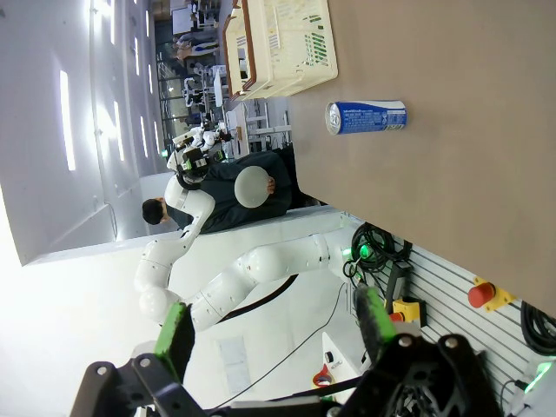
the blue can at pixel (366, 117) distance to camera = 18.1 inches.
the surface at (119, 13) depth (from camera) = 163.9 inches.
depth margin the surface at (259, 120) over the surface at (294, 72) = 136.5 inches.
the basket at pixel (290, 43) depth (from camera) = 24.5 inches.
